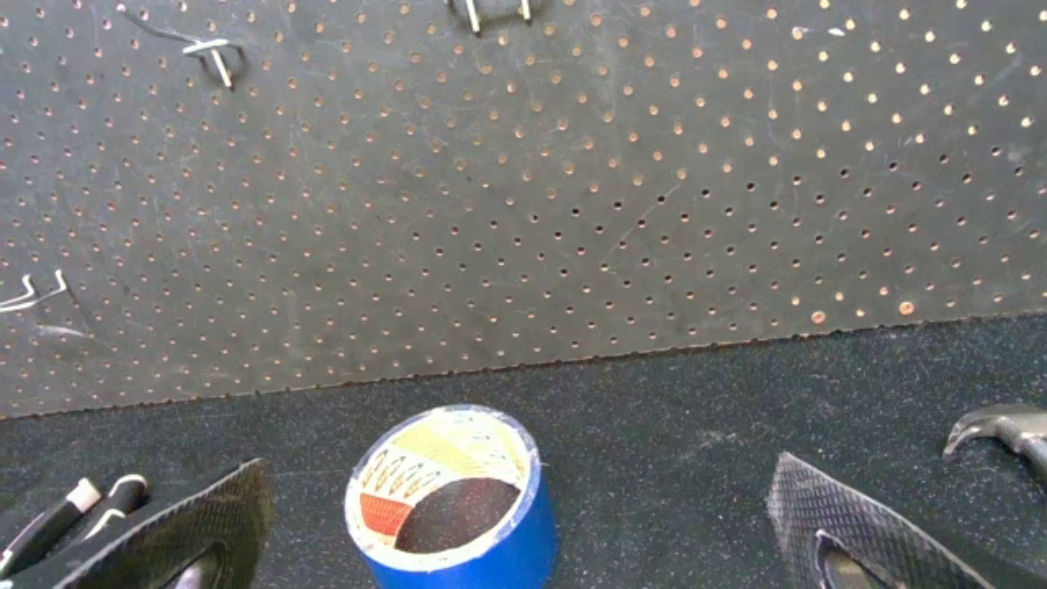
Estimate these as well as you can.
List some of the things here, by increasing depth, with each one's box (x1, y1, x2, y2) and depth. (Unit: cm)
- metal hammer: [944, 404, 1047, 483]; 24.0 cm
- metal pegboard hook: [116, 3, 242, 88]; 30.9 cm
- black marker: [0, 478, 101, 579]; 32.9 cm
- black marker: [74, 474, 147, 543]; 34.0 cm

